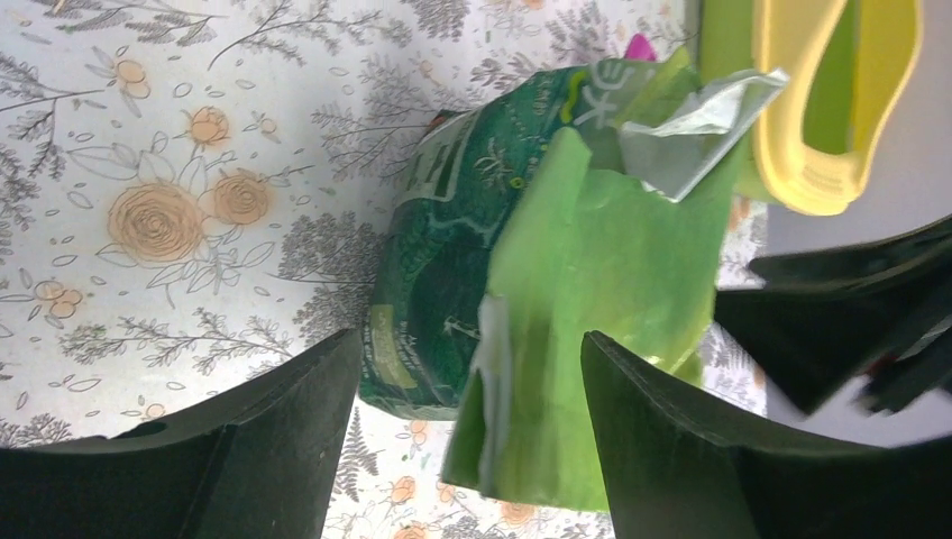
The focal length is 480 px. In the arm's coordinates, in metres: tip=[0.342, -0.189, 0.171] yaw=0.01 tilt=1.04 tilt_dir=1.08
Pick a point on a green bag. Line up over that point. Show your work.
Green bag: pixel (484, 145)
Spot straight below the gripper: (293, 304)
Error right in the image ≈ 0.057 m
Error up in the image ≈ 0.080 m
Image right, in the arm's axes = (cos(yaw), sin(yaw)) = (cos(0.01), sin(0.01)) = (1.000, 0.010)
Image up, in the arm's axes = (-sin(yaw), cos(yaw)) = (-0.010, 1.000)
Move = error right × image right + error up × image up = 0.057 × (1.000, 0.010) + 0.080 × (-0.010, 1.000) = (0.056, 0.081) m
New position = tip + move = (0.342, -0.189) + (0.056, 0.081) = (0.398, -0.108) m
Length of the move = √(0.056² + 0.081²) = 0.098 m
Lined up already (within 0.02 m)? 0.098 ≥ 0.02, so no
